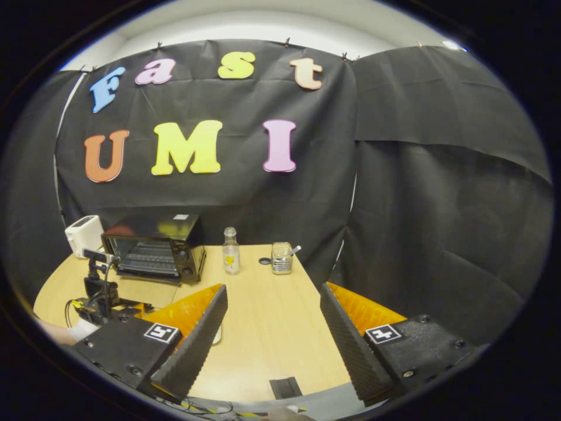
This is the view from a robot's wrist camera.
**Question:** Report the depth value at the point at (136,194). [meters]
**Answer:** 0.762 m

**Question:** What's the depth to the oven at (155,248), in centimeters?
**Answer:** 62.6 cm

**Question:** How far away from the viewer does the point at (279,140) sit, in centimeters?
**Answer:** 88.7 cm

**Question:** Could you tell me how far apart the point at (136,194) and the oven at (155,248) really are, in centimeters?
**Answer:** 38.6 cm

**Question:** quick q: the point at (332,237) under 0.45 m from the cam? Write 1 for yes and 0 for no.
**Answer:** 0

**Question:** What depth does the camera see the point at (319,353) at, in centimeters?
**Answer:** 30.5 cm

